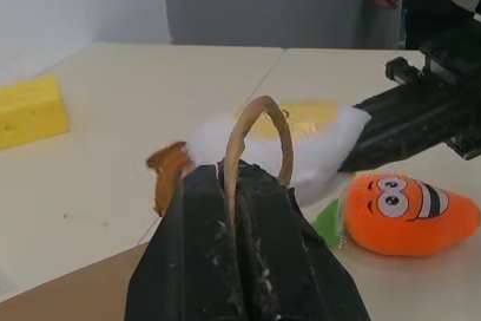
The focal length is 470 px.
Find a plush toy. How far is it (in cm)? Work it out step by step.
Pixel: (396, 215)
Opposite edges: (397, 256), (423, 183)
Apparent size = sqrt((423 - 397)**2 + (256 - 183)**2) = 77 px
Real size ~ 5.6 cm
Depth = focal length * real size / apparent size = 470 * 5.6 / 77 = 34.2 cm
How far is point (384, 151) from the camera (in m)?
0.197
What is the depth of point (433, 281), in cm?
32.0
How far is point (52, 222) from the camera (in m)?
0.435
